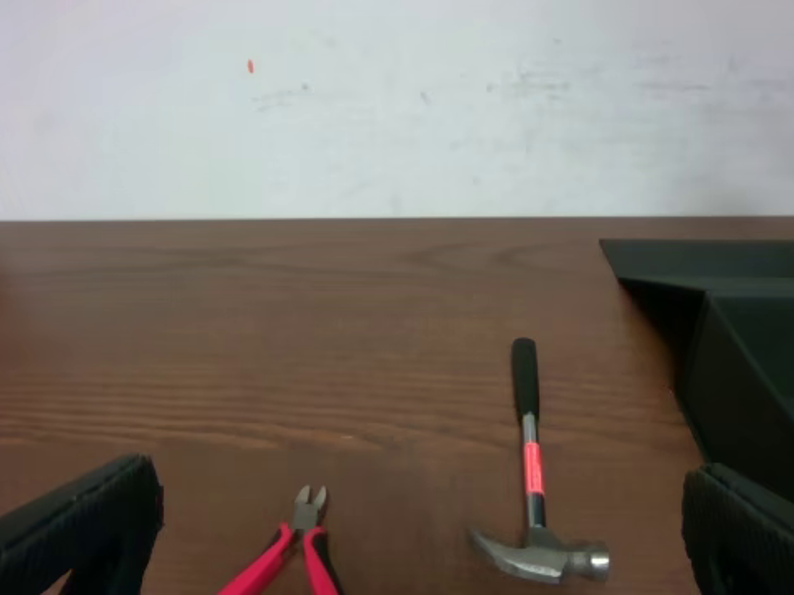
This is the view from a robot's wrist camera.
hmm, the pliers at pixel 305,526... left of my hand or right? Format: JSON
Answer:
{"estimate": "left"}
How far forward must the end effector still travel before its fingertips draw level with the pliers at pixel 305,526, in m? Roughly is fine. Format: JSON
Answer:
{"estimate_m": 0.12}
